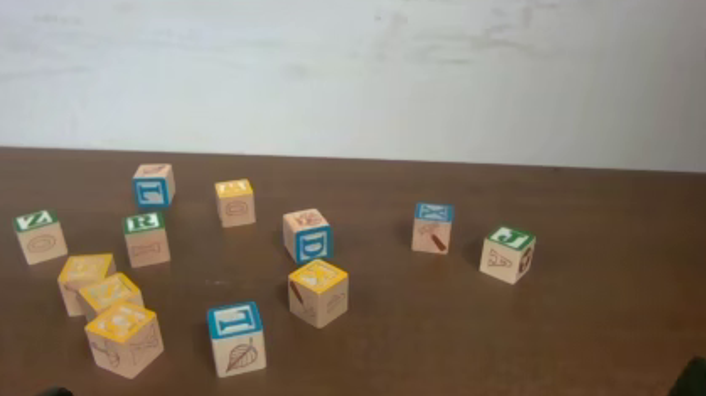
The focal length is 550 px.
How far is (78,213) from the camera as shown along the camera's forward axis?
0.508 meters

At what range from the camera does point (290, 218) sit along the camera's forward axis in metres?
0.443

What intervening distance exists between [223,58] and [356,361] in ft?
1.245

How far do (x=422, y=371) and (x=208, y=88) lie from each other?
0.407 m

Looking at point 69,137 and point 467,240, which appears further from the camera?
point 69,137

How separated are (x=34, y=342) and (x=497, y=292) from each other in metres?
0.325

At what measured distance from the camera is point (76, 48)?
59.2 centimetres

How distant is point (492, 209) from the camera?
0.528 meters

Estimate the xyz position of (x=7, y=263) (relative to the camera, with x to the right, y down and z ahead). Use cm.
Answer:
(-27.8, 5.3, 43.2)

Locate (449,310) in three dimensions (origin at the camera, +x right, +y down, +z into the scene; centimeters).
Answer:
(6.9, 8.1, 38.9)

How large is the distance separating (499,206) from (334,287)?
0.237 meters

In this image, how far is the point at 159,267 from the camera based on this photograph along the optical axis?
0.433 m

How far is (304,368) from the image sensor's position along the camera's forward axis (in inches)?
13.23

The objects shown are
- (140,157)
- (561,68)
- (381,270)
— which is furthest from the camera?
(140,157)

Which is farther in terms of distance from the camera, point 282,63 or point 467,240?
point 282,63

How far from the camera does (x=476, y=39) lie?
22.21 inches

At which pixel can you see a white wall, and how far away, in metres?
(320, 24), 0.566 metres

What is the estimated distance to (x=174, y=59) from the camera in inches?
23.29
